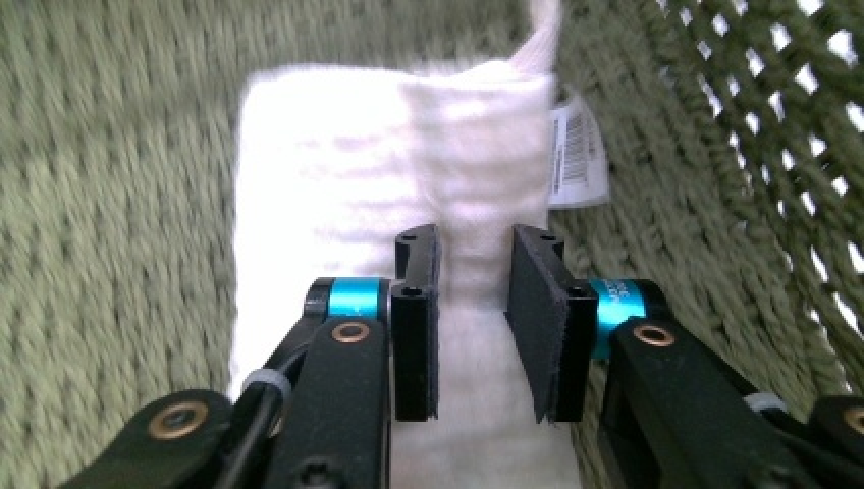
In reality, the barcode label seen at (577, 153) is 1.4 centimeters wide.
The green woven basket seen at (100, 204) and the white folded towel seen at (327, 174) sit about 7.7 centimeters from each other.
